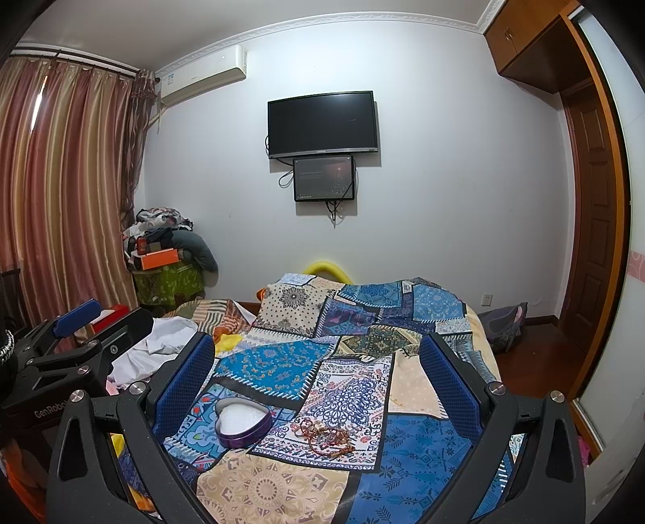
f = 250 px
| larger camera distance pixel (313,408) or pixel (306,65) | pixel (306,65) |
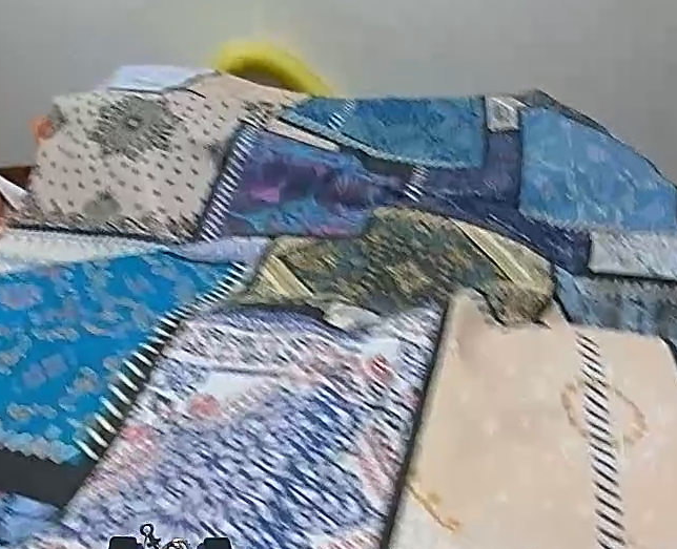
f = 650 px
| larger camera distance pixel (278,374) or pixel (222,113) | pixel (222,113) |
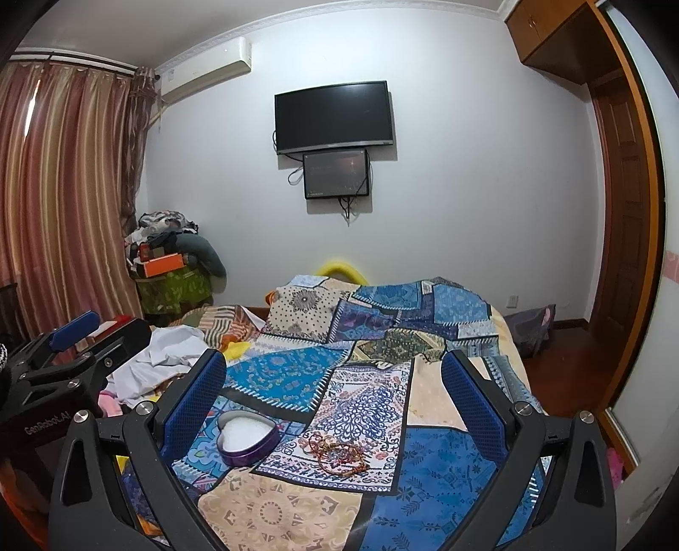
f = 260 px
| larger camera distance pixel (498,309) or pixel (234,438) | pixel (498,309) |
